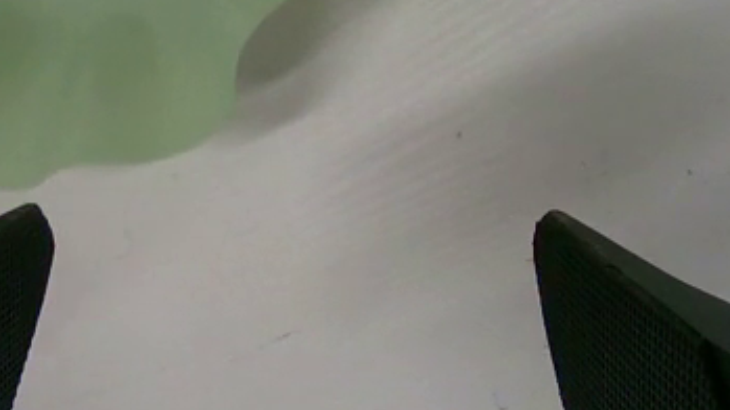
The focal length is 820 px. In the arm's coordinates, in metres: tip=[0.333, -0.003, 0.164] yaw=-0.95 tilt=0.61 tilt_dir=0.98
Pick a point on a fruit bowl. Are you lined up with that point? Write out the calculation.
Fruit bowl: at (15, 5)
Going straight down, the gripper lands at: (411, 49)
Error right in the picture ~ -0.150 m
Error up in the picture ~ 0.010 m
Picture right, in the arm's axes = (cos(yaw), sin(yaw)) = (cos(-0.95), sin(-0.95)) = (0.582, -0.813)
Picture up, in the arm's axes = (-sin(yaw), cos(yaw)) = (0.813, 0.582)
Move = error right * picture right + error up * picture up = -0.150 * (0.582, -0.813) + 0.010 * (0.813, 0.582) = (-0.079, 0.128) m
New position = tip + move = (0.333, -0.003) + (-0.079, 0.128) = (0.254, 0.125) m
Distance to move = sqrt((-0.079)**2 + 0.128**2) = 0.150 m
Lined up (within 0.02 m)? 0.150 >= 0.02, so no
